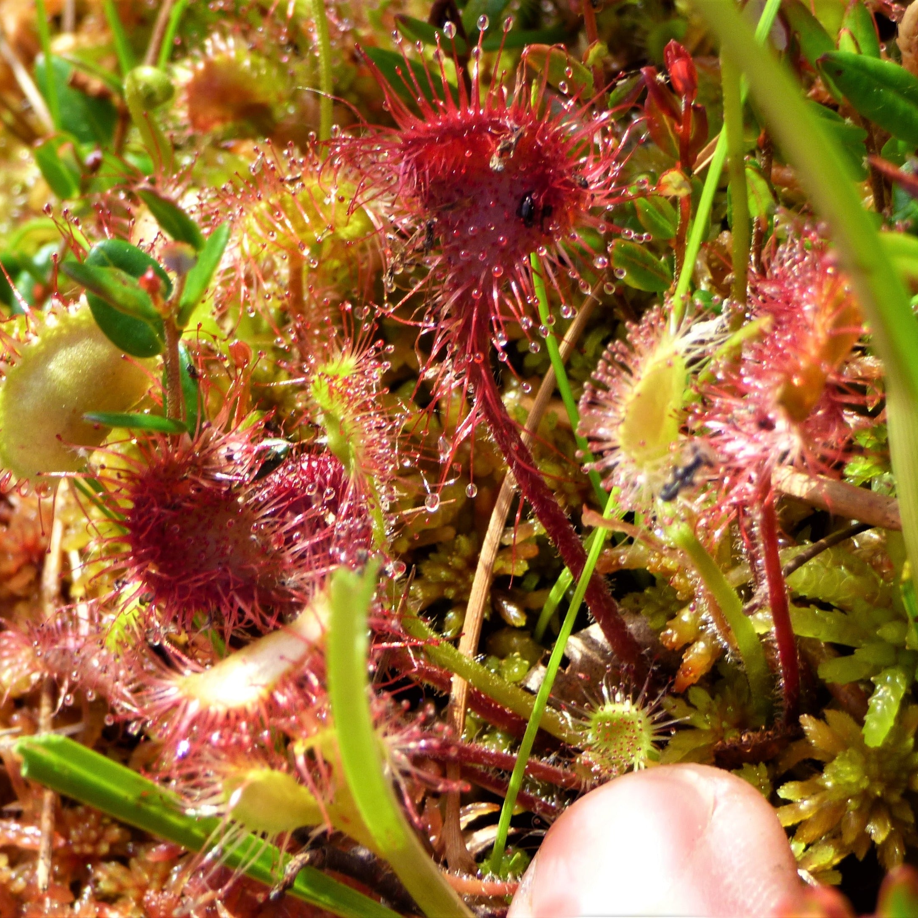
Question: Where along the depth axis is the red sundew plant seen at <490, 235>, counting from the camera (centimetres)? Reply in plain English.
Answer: Measured from the camera, the red sundew plant seen at <490, 235> is 7.6 centimeters away.

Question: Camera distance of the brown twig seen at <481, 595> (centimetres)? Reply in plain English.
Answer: The distance from the camera to the brown twig seen at <481, 595> is 8.6 centimeters.

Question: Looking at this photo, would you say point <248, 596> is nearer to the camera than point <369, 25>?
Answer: yes

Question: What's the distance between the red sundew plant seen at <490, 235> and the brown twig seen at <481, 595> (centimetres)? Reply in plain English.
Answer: Measured point to point, the red sundew plant seen at <490, 235> and the brown twig seen at <481, 595> are 2.3 centimeters apart.

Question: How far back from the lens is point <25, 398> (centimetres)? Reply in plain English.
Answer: The image puts point <25, 398> at a depth of 7.8 centimeters.

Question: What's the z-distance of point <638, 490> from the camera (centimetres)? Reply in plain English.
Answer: Measured from the camera, point <638, 490> is 6.9 centimeters away.

